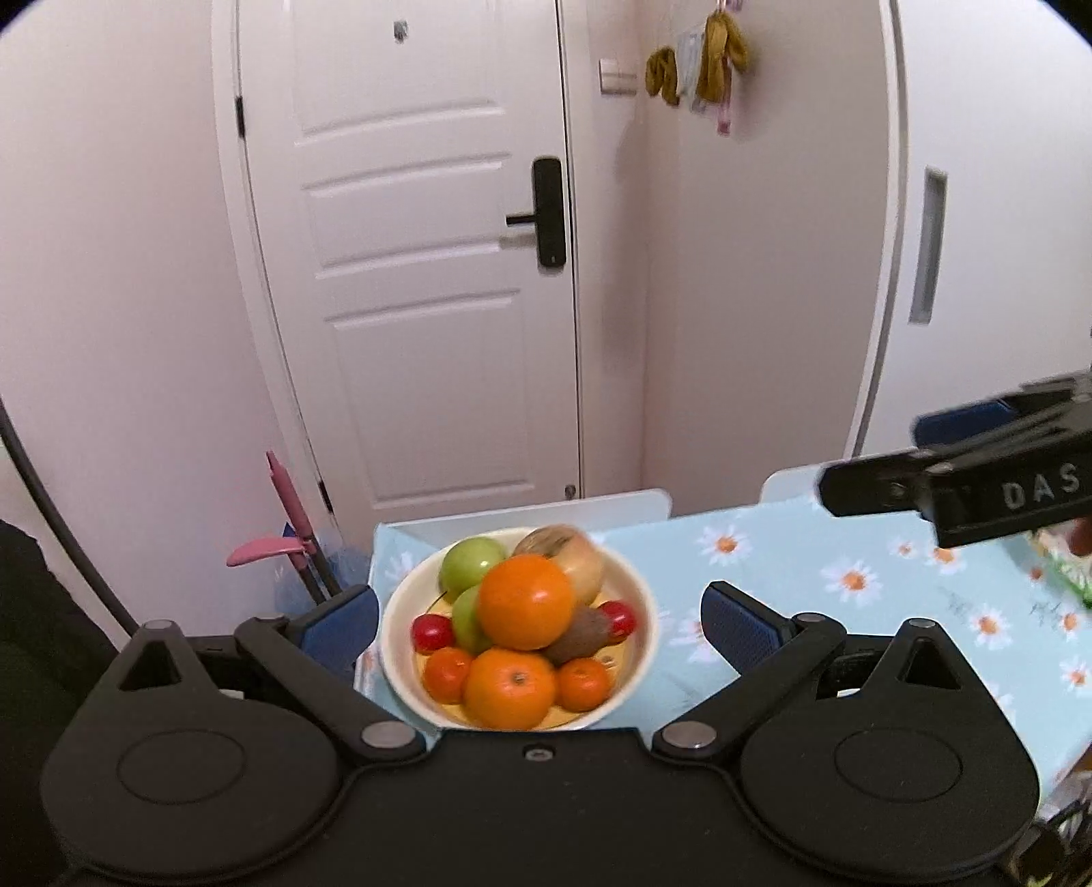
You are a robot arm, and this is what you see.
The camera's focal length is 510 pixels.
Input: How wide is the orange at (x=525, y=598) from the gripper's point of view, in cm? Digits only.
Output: 6.0
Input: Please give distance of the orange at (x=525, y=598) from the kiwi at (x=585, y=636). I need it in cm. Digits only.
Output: 5.6
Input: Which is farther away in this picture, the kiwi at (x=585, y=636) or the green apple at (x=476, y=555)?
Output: green apple
